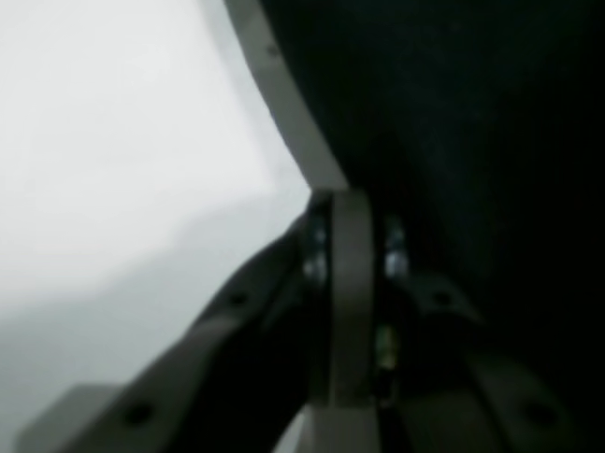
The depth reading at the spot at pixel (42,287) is 114 millimetres.
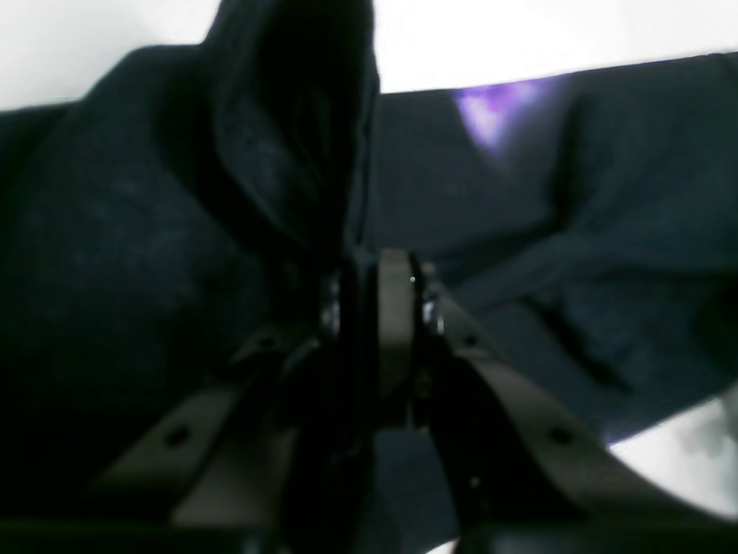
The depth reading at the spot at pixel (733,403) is 229 millimetres.
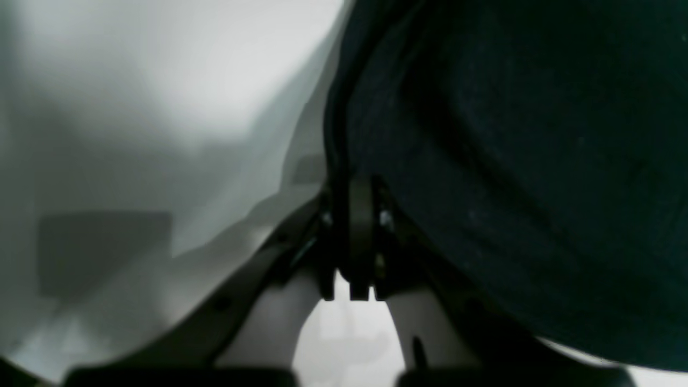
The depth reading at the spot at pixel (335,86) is 131 millimetres.
